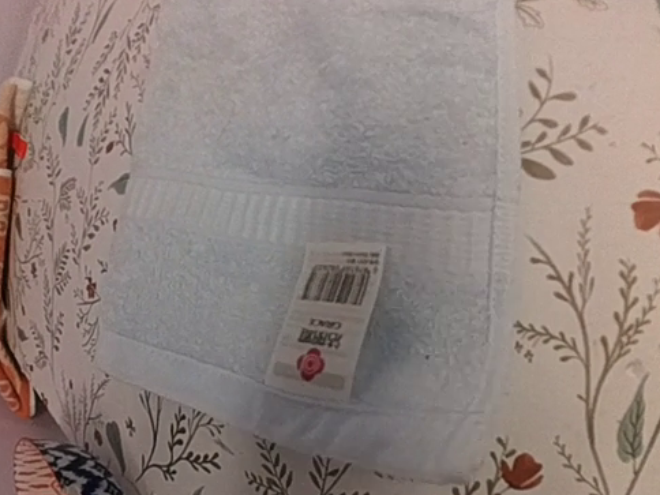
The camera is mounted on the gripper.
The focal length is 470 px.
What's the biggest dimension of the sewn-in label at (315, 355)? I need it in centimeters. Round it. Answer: 6 centimetres
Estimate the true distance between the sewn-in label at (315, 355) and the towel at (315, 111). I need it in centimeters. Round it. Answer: 9 centimetres
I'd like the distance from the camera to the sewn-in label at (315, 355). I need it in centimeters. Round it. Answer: 16 centimetres
